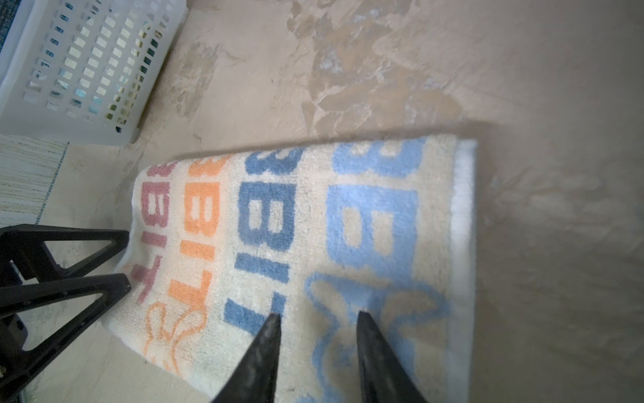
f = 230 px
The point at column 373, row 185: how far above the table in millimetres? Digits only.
27

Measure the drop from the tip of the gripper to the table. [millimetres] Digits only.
28

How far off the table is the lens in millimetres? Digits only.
118

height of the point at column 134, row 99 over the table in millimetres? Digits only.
19

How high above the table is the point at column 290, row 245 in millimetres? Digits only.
20

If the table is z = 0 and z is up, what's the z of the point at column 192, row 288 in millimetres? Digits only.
19

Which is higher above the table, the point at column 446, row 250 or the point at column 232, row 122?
point at column 446, row 250

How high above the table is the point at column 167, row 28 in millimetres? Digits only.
16

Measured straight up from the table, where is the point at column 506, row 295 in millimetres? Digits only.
0

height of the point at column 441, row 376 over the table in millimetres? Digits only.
15

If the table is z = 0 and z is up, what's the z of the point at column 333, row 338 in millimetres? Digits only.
17

